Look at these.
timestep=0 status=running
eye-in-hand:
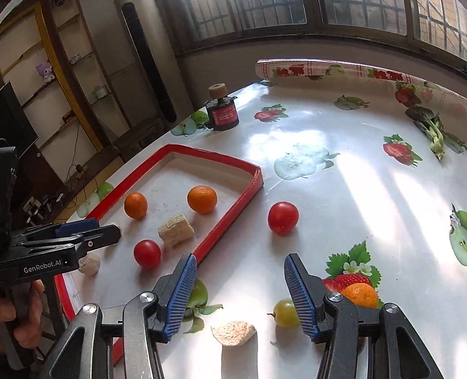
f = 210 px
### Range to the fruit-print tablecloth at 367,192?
around 8.5 inches

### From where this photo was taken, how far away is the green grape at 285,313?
around 5.3 inches

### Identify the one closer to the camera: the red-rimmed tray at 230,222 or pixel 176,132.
the red-rimmed tray at 230,222

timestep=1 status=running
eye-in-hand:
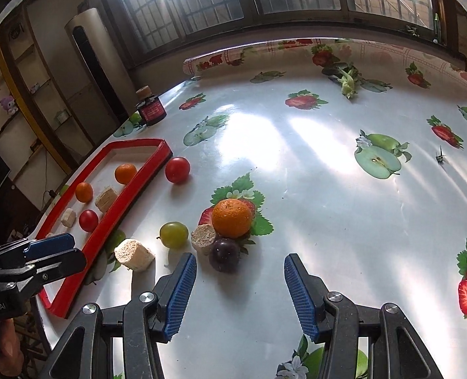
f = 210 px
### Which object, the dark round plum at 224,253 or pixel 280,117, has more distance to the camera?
pixel 280,117

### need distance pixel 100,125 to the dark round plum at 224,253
around 87.9 inches

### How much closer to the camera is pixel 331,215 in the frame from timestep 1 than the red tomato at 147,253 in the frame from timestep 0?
1.2 inches

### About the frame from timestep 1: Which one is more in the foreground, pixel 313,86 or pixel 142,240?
pixel 142,240

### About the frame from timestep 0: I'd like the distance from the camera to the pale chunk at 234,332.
around 4.9 inches

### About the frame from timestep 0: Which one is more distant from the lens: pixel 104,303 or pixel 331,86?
pixel 331,86

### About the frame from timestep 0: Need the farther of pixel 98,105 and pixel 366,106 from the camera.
pixel 98,105

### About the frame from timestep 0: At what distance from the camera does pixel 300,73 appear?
around 17.3 inches

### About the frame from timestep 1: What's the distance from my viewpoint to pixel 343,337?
around 1.9 inches

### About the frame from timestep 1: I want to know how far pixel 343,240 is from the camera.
around 5.9 inches

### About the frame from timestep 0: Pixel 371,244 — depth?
around 6.7 inches

